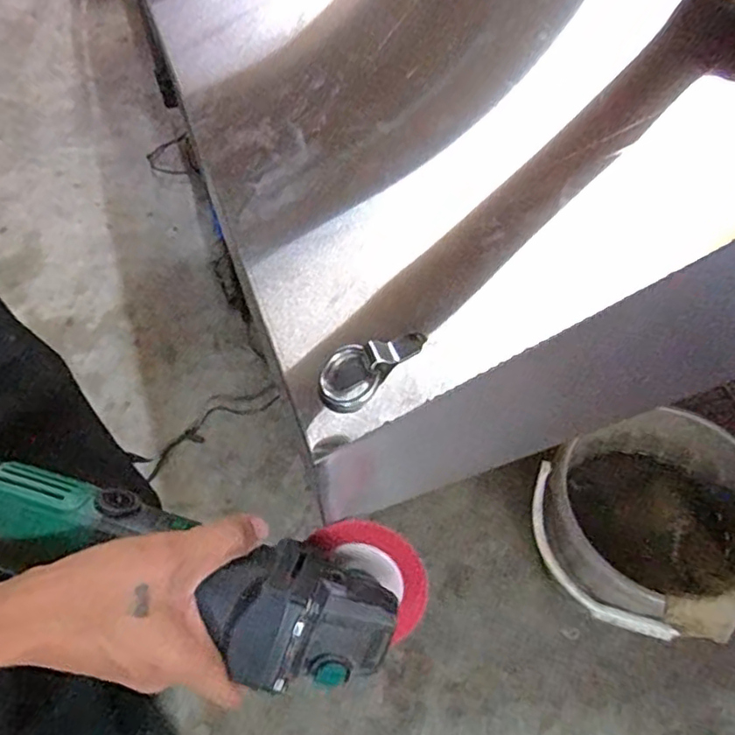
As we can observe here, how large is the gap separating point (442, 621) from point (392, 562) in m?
0.734

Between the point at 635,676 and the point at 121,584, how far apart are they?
3.227 ft

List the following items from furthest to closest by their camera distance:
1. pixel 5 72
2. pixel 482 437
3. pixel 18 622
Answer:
pixel 5 72 → pixel 482 437 → pixel 18 622

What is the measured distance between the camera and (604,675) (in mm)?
1005

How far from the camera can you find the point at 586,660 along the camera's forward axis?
1013 mm

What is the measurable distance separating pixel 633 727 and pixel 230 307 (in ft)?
3.721

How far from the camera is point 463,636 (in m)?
1.042

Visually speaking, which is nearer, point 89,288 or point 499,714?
point 499,714

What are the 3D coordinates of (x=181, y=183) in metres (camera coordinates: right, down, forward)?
(-0.506, -0.501, 1.663)

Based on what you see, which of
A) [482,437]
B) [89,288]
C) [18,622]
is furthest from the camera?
[89,288]

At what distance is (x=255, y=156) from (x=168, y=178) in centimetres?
137.2

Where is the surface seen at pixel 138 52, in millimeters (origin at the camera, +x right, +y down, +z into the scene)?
(-762, -1050, 2035)

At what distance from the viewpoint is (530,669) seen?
39.85 inches

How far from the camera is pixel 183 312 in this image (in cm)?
145.4

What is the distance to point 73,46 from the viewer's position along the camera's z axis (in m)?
2.009

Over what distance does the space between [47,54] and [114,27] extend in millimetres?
239

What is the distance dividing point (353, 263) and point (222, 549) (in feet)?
3.284

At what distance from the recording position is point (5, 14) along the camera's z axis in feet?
6.961

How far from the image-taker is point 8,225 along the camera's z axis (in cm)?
162.1

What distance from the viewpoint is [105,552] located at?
301mm

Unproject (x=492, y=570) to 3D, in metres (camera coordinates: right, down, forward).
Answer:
(0.223, 0.364, 1.094)

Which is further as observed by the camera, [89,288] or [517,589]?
[89,288]
